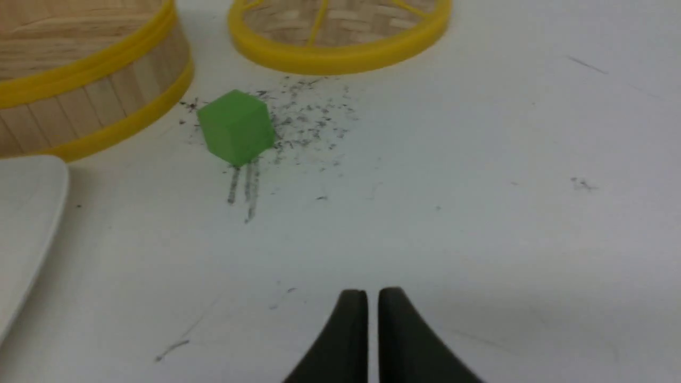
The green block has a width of 0.049 meters.
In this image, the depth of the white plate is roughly 0.306 meters.
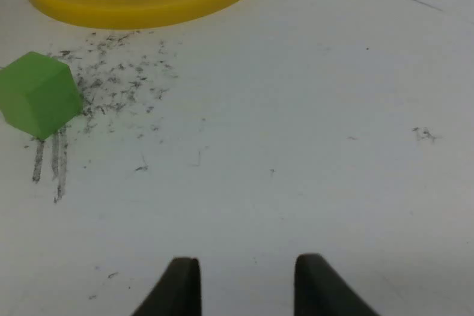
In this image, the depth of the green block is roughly 0.307 meters.
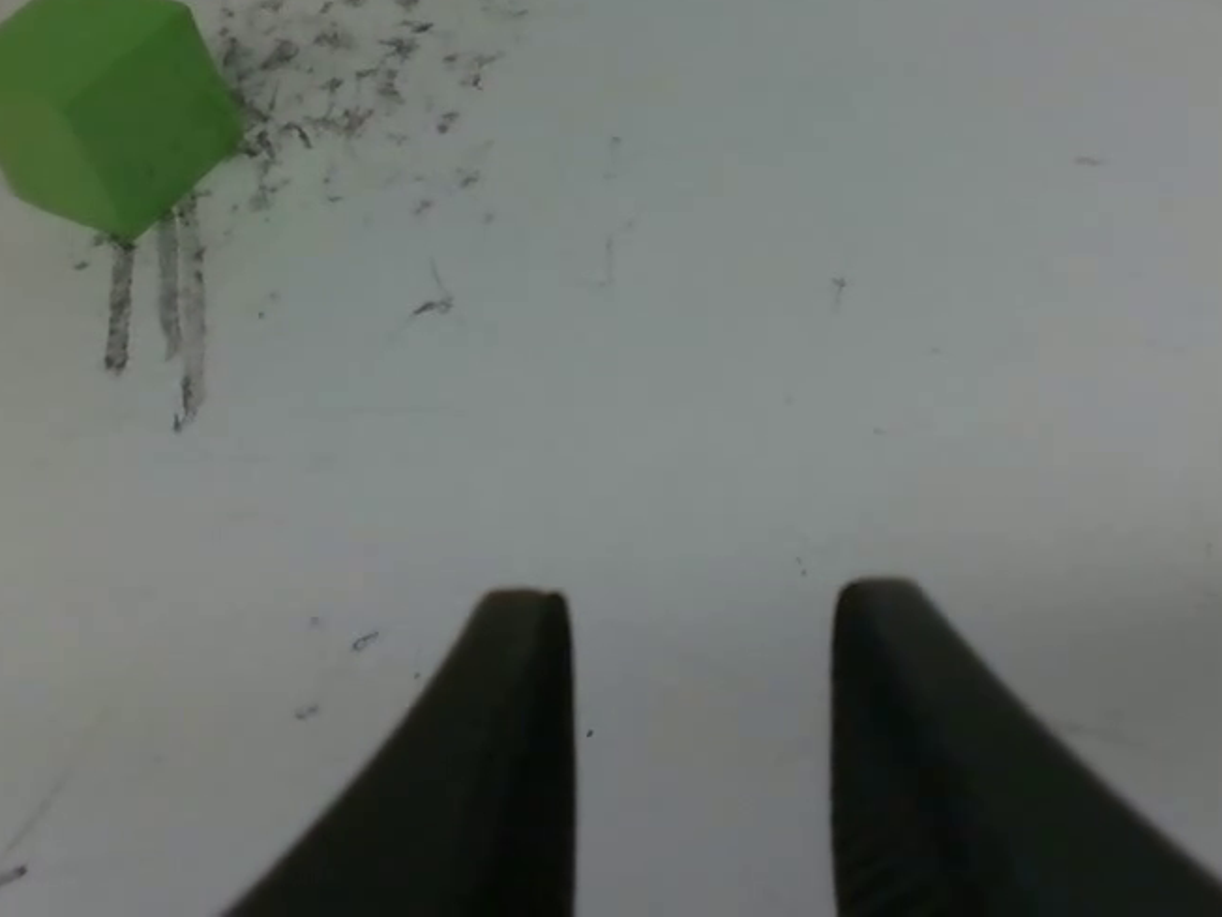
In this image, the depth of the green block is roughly 0.312 meters.
